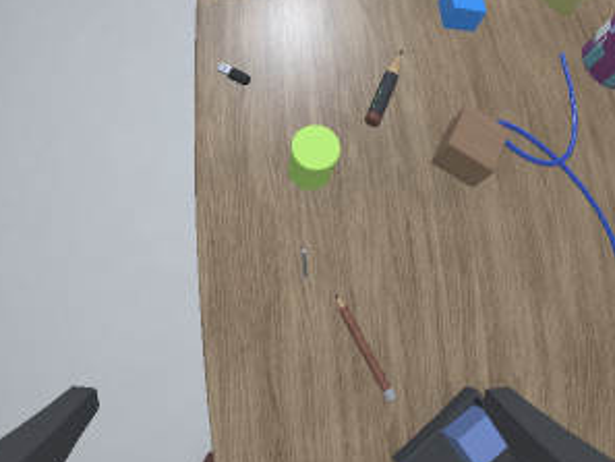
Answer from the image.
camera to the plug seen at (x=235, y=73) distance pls 39.0 cm
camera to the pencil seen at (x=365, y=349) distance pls 35.5 cm
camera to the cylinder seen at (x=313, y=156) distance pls 33.8 cm
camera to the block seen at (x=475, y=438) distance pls 31.7 cm
